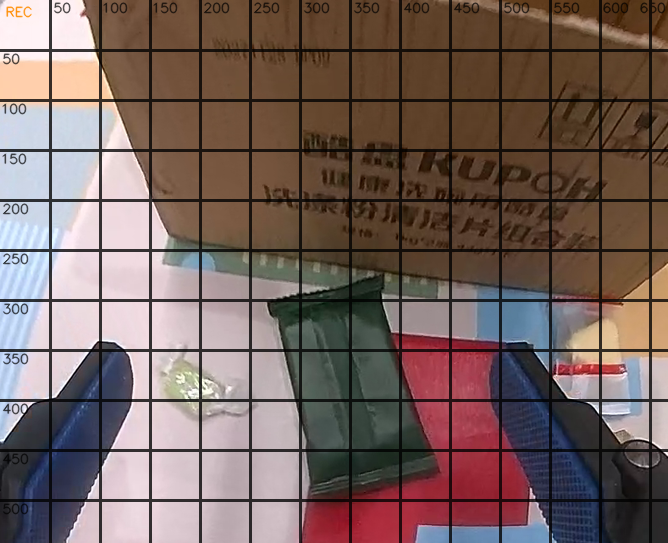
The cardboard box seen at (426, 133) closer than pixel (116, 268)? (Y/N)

Y.

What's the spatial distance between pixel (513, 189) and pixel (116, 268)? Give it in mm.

189 millimeters.

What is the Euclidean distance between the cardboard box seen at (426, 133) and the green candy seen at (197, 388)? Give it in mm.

141 millimeters.

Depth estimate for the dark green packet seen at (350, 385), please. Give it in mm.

219 millimeters.

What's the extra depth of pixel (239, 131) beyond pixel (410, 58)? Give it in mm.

37 millimeters.

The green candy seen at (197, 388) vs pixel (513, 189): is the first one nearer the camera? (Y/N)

N.

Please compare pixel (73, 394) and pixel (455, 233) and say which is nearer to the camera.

Pixel (73, 394).

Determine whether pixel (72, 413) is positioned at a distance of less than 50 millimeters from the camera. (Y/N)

N.

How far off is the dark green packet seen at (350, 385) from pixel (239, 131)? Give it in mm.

116 millimeters.

